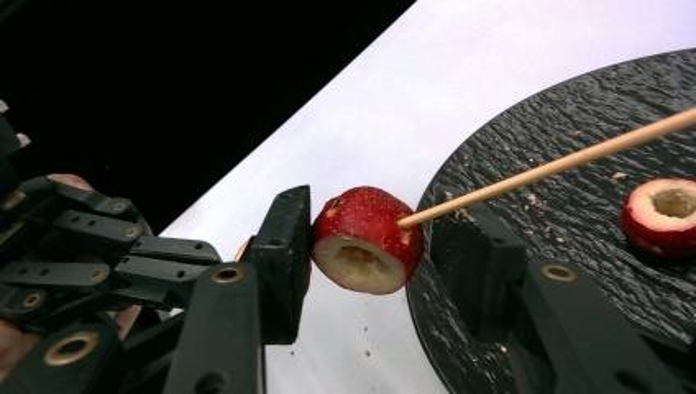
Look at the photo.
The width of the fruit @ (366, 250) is 1.1 in.
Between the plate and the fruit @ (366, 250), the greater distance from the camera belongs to the plate.
